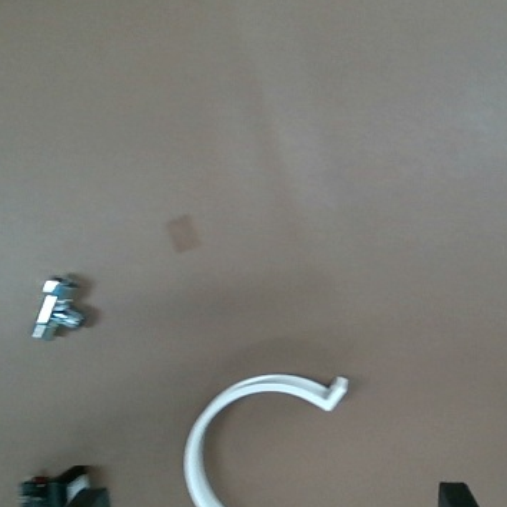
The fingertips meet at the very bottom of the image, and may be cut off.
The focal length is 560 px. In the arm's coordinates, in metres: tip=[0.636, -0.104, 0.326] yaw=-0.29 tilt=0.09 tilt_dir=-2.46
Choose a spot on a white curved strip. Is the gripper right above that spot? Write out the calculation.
White curved strip: pixel (297, 387)
Where the gripper would land: (319, 297)
Offset right in the picture ~ -0.019 m
Offset up in the picture ~ -0.075 m
Picture right, in the arm's axes = (cos(yaw), sin(yaw)) = (cos(-0.29), sin(-0.29)) = (0.958, -0.286)
Picture up, in the arm's axes = (-sin(yaw), cos(yaw)) = (0.286, 0.958)
Move = offset right * picture right + offset up * picture up = -0.019 * (0.958, -0.286) + (-0.075) * (0.286, 0.958) = (-0.040, -0.066) m
Target = tip + move = (0.636, -0.104) + (-0.040, -0.066) = (0.596, -0.170) m
Length of the move = sqrt((-0.040)**2 + (-0.066)**2) = 0.077 m
Lined up (within 0.02 m)? 0.077 >= 0.02, so no
